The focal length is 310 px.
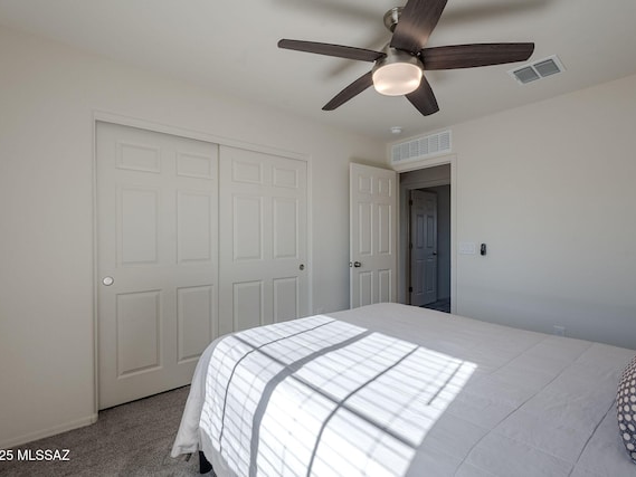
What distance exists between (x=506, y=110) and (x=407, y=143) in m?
1.13

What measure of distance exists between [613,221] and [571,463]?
254 centimetres

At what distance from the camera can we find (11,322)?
1933mm

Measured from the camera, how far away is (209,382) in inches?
58.2

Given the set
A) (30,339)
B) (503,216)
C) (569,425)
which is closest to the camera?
(569,425)

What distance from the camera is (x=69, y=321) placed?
82.6 inches

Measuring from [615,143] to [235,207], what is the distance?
3210mm

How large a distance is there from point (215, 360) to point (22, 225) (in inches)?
61.0

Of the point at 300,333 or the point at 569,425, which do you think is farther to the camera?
the point at 300,333

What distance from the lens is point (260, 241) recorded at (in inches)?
119

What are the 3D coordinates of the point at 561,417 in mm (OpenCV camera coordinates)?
(728, 533, 891)

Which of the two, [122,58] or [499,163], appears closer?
[122,58]

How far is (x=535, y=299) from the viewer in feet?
9.19

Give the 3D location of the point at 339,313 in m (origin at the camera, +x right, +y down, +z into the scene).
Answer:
(0.15, 0.52, 2.13)

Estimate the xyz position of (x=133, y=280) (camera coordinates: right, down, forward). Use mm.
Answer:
(-1400, 324, 2409)

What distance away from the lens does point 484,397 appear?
1.00 m

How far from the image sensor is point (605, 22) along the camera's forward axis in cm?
173

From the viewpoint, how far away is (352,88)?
1.94 meters

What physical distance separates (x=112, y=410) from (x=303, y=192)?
7.91 ft

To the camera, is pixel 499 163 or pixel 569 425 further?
pixel 499 163

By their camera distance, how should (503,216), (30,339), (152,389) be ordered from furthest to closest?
1. (503,216)
2. (152,389)
3. (30,339)

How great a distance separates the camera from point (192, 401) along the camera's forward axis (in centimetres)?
156

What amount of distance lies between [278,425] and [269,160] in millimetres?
2501
